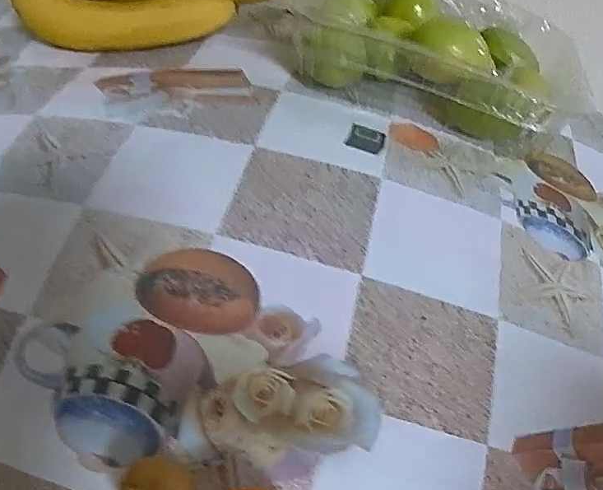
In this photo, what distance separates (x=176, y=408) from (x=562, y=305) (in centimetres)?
18.9

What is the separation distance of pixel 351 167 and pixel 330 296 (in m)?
0.08

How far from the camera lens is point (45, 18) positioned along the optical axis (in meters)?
0.30

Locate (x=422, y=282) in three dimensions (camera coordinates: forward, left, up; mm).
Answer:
(224, -54, -15)

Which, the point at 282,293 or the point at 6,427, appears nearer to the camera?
the point at 6,427

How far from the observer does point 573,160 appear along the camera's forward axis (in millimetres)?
313

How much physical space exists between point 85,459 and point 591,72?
435 millimetres

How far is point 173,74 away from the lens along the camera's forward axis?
11.81 inches

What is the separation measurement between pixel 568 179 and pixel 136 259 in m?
0.26

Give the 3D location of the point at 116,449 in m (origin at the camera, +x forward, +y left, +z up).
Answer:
(0.161, 0.067, -0.071)

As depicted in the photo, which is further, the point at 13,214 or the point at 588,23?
the point at 588,23

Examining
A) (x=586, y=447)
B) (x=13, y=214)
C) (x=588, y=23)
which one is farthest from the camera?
(x=588, y=23)

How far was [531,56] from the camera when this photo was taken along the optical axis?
32.6 cm

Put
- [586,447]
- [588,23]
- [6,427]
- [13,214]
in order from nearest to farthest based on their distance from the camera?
[6,427]
[586,447]
[13,214]
[588,23]

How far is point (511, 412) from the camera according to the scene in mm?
192

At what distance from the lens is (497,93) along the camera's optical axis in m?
0.27

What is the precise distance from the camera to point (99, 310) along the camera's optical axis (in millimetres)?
194

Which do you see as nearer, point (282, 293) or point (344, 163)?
point (282, 293)

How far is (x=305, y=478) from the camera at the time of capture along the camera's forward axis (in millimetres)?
165

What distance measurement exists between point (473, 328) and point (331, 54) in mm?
173

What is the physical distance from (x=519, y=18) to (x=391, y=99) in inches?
5.36

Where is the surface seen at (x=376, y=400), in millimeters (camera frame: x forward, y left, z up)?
(187, -29, -59)

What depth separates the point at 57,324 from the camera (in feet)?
0.62
